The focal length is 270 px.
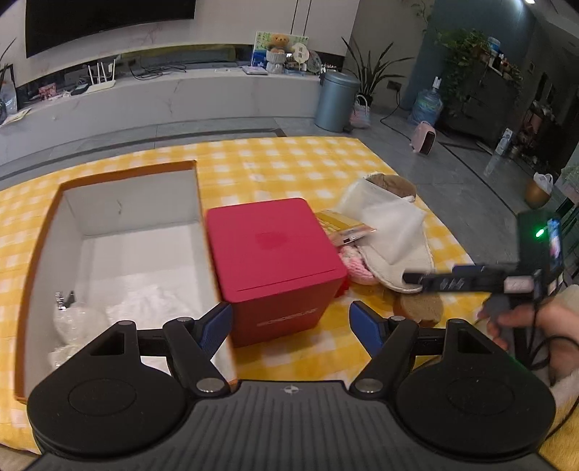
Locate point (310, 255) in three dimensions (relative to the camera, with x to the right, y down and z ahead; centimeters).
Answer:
(2.0, 1.4, 27.4)

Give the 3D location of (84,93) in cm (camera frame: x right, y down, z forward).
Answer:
(-126.3, -90.9, 109.6)

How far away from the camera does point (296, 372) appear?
0.301 m

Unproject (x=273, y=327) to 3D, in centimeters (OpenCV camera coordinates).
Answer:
(-2.0, 9.6, 29.4)

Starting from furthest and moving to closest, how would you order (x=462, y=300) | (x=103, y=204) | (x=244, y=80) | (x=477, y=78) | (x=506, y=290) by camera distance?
(x=477, y=78) > (x=244, y=80) > (x=462, y=300) > (x=103, y=204) > (x=506, y=290)

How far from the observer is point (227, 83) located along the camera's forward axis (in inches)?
57.25

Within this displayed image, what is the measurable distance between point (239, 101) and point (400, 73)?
1559 millimetres

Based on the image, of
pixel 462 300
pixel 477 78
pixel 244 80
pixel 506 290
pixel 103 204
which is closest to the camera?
pixel 506 290

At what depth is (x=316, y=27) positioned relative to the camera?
1.514 m

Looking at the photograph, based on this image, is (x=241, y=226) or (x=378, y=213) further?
(x=378, y=213)

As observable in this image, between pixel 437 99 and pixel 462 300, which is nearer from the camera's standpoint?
pixel 462 300

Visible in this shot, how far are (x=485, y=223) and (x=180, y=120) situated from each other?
6.735 feet

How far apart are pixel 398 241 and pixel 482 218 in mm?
1468

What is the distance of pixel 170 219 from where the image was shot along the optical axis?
39.2 cm

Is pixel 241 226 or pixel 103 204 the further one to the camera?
pixel 103 204

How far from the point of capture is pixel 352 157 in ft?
2.167

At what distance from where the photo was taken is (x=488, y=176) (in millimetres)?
1940

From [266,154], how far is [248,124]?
1160 mm

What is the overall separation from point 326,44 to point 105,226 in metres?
2.047

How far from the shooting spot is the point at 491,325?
0.228 meters

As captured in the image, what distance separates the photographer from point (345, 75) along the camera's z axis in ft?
5.135

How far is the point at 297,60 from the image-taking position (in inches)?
63.08

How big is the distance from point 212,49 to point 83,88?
0.914 m
